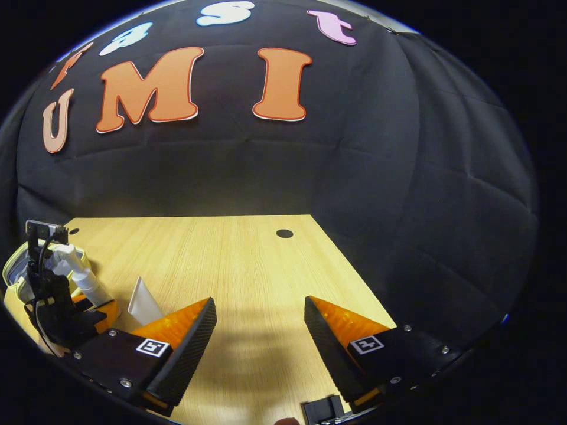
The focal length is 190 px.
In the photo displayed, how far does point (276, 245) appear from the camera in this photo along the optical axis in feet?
1.698

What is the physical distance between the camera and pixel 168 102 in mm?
372

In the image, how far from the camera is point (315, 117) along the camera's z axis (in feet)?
1.728

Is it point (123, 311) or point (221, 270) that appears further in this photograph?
point (221, 270)

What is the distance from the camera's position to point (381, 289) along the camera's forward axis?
2.122ft

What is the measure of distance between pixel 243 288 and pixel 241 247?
15.7 cm

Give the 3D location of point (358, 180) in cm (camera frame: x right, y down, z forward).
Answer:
(27.0, -12.7, 63.4)

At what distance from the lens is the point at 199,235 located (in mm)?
518

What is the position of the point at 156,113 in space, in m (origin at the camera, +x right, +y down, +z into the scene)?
(-0.343, -0.332, 0.378)

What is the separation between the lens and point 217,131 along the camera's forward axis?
47.5cm

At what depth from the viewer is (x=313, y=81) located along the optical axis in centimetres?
45.7

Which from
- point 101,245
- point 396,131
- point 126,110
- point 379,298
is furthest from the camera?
point 379,298

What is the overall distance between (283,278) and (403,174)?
51.3cm

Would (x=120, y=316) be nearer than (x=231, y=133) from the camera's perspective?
Yes

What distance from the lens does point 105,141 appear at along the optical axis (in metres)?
0.357

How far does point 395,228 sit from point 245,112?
2.076 ft

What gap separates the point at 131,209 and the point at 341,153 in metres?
0.794
